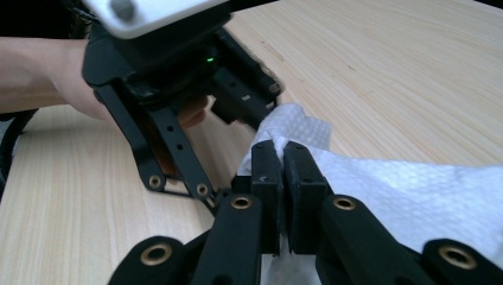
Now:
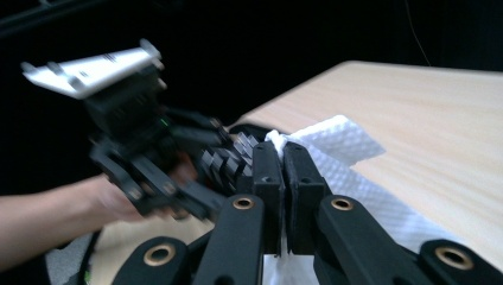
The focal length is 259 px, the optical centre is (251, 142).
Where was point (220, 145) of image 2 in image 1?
moved
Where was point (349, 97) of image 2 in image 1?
[382, 17]
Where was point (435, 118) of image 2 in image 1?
[489, 66]
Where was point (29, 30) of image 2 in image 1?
out of view
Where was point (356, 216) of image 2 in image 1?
on the gripper
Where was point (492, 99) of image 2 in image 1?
out of view
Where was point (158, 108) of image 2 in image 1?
moved
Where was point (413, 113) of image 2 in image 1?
[460, 54]
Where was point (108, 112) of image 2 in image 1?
moved
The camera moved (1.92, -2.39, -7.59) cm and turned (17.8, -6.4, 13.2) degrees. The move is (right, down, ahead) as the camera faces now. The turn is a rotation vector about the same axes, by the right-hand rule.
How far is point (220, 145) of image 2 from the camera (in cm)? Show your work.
In image 1: it moved, so can't triangulate
Estimated depth ~ 18.6 cm
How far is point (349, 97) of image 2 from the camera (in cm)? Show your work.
In image 1: (382, 17)
Lens distortion: small
Without the rotation = (382, 17) rotated by (-17.8, 6.4, -13.2) degrees = (381, 74)
Shift in x = 381 - 349 = 32 px
Pixels from centre = 381 - 251 = 130 px
Depth = (focal length * move right - pixels from centre * move ahead) / shift = (259 * 1.92 - 130 * (-7.59)) / 32 = (497.28 - (-986.7)) / 32 = 1483.98 / 32 = 46.4 cm
